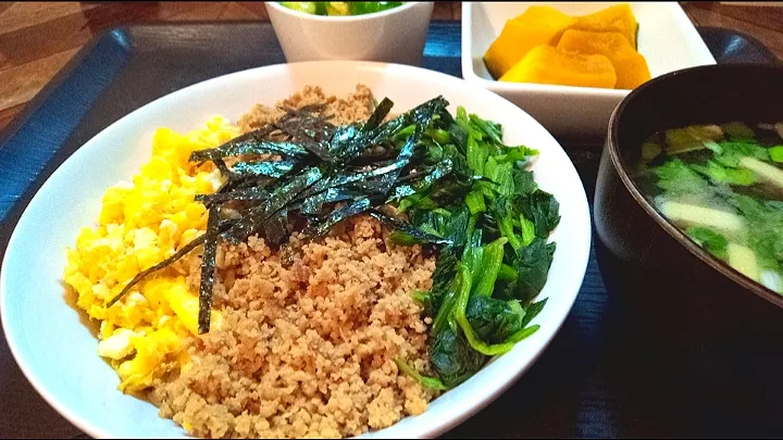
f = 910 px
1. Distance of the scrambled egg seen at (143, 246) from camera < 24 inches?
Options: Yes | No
Yes
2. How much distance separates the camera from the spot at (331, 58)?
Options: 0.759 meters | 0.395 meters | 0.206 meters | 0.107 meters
0.395 meters
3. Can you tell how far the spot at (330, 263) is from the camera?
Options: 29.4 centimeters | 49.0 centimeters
29.4 centimeters
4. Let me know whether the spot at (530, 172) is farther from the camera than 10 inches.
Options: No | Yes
Yes
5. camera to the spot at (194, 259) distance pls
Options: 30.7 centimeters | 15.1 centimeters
30.7 centimeters
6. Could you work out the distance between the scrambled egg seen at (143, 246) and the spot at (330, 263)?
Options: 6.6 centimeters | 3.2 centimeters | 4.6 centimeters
6.6 centimeters
